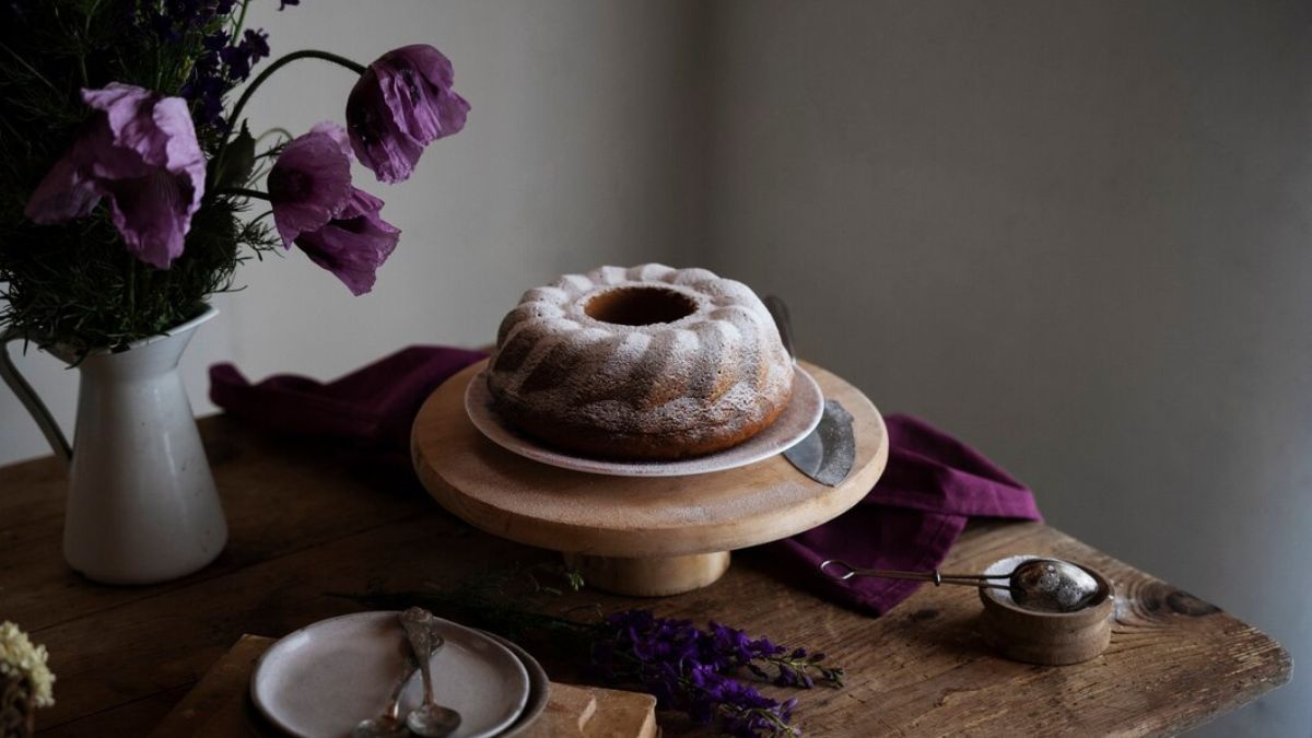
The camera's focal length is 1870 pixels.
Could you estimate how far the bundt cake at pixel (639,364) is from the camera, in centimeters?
126.4 centimeters
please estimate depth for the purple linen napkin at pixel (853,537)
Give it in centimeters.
141.3 centimeters
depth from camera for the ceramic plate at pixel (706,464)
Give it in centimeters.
126.9 centimeters
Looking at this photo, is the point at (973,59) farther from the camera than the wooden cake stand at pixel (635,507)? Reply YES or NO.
YES
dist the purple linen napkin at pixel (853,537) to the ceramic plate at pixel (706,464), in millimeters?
195 millimeters
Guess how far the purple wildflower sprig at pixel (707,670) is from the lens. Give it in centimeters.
121.3 centimeters
